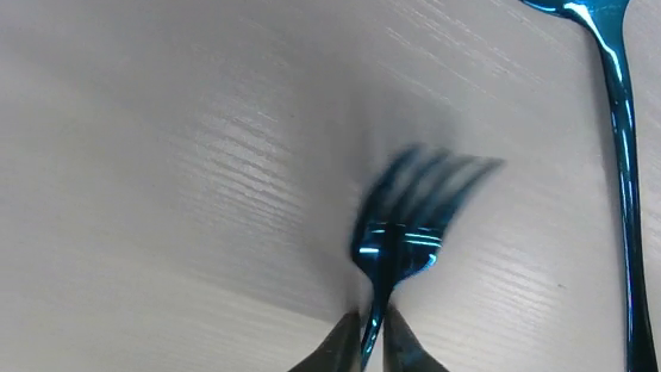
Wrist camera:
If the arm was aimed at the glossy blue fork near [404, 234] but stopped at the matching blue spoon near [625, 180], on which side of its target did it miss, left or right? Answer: Right.
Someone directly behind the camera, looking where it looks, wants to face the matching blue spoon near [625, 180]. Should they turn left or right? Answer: Right.
